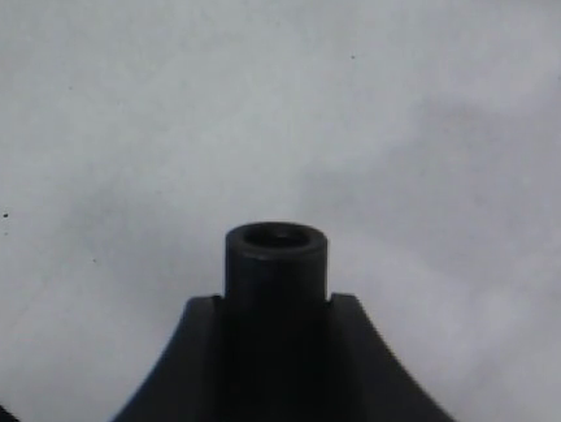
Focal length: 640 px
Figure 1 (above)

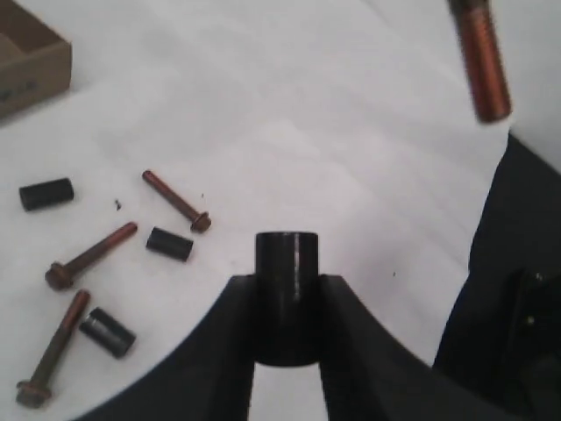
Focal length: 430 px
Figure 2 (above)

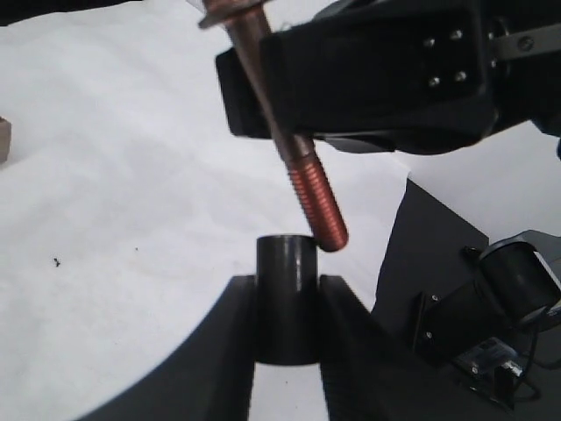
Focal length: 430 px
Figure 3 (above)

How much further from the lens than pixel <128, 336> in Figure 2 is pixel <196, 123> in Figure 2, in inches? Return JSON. {"result_in": 5.8}
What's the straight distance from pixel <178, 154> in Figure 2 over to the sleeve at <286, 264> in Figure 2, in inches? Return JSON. {"result_in": 12.5}
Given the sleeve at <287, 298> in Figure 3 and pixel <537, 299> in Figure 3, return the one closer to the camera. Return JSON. {"result": "sleeve at <287, 298> in Figure 3"}
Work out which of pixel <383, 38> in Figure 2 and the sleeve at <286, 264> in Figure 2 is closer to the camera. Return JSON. {"result": "sleeve at <286, 264> in Figure 2"}
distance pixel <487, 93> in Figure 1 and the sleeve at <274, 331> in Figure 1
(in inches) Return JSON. {"result_in": 6.0}
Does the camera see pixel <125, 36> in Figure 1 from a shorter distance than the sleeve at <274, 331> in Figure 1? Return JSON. {"result": false}
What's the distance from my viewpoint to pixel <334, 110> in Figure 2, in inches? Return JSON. {"result_in": 21.3}
